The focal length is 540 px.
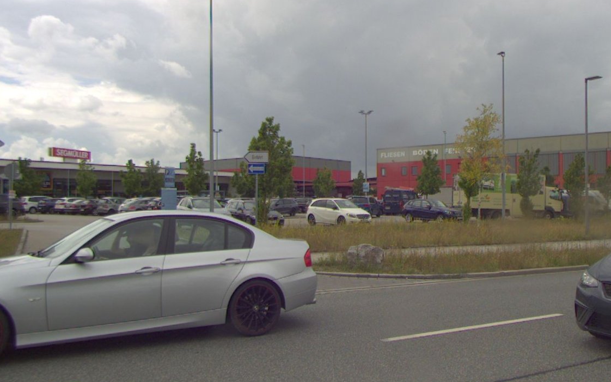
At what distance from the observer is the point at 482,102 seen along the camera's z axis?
875 inches

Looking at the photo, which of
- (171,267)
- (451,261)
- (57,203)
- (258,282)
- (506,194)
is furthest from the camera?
(57,203)

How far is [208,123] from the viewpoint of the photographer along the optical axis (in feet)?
76.9

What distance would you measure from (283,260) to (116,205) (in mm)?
42787

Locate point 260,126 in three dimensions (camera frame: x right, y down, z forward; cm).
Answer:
(-195, -273, 2379)

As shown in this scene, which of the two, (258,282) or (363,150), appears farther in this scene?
(363,150)

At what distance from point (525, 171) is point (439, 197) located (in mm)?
34193

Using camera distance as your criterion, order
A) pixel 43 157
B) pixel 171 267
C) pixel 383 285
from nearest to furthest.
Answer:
pixel 171 267
pixel 383 285
pixel 43 157

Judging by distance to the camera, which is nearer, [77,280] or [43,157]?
[77,280]

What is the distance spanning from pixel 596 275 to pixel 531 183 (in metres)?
31.1

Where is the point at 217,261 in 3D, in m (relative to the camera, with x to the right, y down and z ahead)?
(-0.97, 0.76, 6.06)

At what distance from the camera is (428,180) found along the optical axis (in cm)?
5127

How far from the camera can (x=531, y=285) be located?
951 centimetres

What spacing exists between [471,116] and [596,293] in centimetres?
1863

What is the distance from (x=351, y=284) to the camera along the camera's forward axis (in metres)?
6.92

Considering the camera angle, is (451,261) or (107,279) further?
(451,261)

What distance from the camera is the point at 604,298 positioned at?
204 inches

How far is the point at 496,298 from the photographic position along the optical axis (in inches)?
323

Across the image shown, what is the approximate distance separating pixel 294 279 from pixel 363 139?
51252mm

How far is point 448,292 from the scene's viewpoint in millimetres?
8889

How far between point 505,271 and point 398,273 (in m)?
2.69

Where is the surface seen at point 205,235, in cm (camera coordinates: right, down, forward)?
(-118, 50, 643)

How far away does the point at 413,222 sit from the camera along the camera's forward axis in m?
23.5
